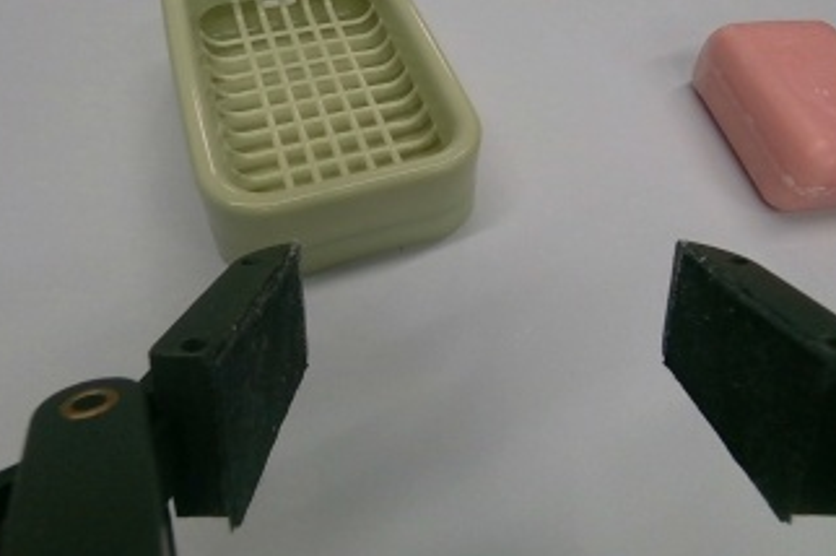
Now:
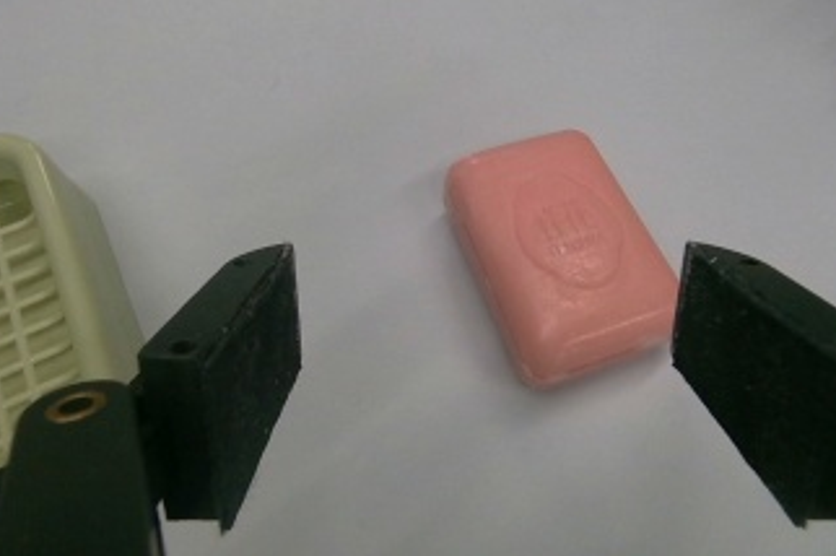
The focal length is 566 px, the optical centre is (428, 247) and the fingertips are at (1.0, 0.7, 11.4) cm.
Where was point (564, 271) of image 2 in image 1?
[827, 108]
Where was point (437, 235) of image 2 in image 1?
[681, 96]
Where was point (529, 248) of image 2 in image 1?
[794, 88]
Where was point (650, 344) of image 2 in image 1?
out of view
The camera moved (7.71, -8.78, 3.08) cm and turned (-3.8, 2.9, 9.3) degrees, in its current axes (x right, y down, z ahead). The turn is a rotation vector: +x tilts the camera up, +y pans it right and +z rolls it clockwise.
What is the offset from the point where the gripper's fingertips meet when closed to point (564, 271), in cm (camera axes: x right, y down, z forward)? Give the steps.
Same point in image 1: (827, 108)
Lens distortion: small
With the camera's turn undone = (827, 108) rotated by (3.8, -2.9, -9.3) degrees = (764, 13)
Parallax in y = 13 - 271 = -258 px
Pixels from centre = 13 - 247 = -234 px
Depth = (focal length * move down - pixels from centre * move ahead) / parallax = (566 * (-8.78) - (-234) * 3.08) / (-258) = (-4969.48 - (-720.72)) / (-258) = -4248.76 / (-258) = 16.5 cm
Right of the camera = (x - centre x) * depth / focal length = (564 - 428) * 16.5 / 566 = 4.0 cm
Down from the camera = (y - centre y) * depth / focal length = (271 - 247) * 16.5 / 566 = 0.7 cm
From the fingertips = (right, down, depth) - fingertips = (4.0, 0.7, 16.5) - (1.0, 0.7, 11.4) = (3.0, 0.0, 5.1) cm
Between the fingers? no
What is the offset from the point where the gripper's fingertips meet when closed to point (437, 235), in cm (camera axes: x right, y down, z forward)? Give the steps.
Same point in image 1: (681, 96)
Lens distortion: small
With the camera's turn undone = (681, 96) rotated by (3.8, -2.9, -9.3) degrees = (622, 22)
Parallax in y = 22 - 235 = -213 px
Pixels from centre = 22 - 247 = -225 px
Depth = (focal length * move down - pixels from centre * move ahead) / parallax = (566 * (-8.78) - (-225) * 3.08) / (-213) = (-4969.48 - (-693)) / (-213) = -4276.48 / (-213) = 20.1 cm
Right of the camera = (x - centre x) * depth / focal length = (437 - 428) * 20.1 / 566 = 0.3 cm
Down from the camera = (y - centre y) * depth / focal length = (235 - 247) * 20.1 / 566 = -0.4 cm
From the fingertips = (right, down, depth) - fingertips = (0.3, -0.4, 20.1) - (1.0, 0.7, 11.4) = (-0.7, -1.1, 8.7) cm
Between the fingers? no
